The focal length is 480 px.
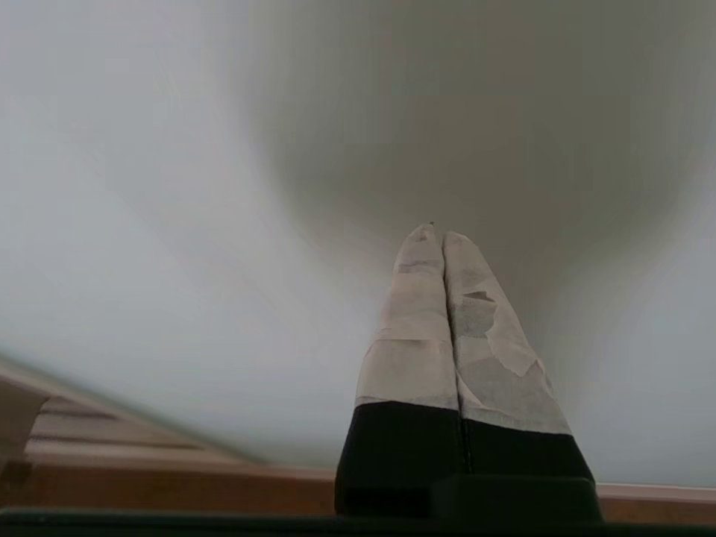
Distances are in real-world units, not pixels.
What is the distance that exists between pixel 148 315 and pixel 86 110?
173 millimetres

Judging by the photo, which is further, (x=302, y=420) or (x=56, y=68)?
(x=302, y=420)

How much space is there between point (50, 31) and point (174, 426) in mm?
498

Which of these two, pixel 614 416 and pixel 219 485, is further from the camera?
pixel 219 485

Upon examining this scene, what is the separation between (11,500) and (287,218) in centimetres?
96.0

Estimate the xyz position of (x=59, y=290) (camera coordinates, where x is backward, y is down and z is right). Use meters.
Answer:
(-0.299, 0.013, -0.177)

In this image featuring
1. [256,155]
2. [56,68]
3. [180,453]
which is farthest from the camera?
[180,453]

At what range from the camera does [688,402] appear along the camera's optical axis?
0.377 metres

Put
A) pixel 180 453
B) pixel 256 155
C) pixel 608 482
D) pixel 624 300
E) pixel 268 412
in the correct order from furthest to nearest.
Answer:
pixel 180 453, pixel 608 482, pixel 268 412, pixel 624 300, pixel 256 155

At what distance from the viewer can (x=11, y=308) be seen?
1.072ft

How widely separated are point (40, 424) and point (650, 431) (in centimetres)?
93.1

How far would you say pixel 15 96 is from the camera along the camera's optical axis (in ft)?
0.559

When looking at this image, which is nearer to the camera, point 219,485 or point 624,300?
point 624,300

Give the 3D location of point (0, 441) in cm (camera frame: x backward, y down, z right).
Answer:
(-80.5, 27.7, -56.9)

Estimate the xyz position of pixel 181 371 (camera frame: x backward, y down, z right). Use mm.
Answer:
(-403, 84, -143)

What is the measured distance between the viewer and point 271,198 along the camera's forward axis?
0.209 m

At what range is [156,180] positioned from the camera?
0.671 ft

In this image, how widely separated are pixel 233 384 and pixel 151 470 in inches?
22.34

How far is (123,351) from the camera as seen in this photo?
37.8 centimetres

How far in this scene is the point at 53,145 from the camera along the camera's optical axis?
7.43 inches

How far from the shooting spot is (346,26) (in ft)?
0.463

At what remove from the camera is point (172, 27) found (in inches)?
5.65

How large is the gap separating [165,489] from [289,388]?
0.569 metres
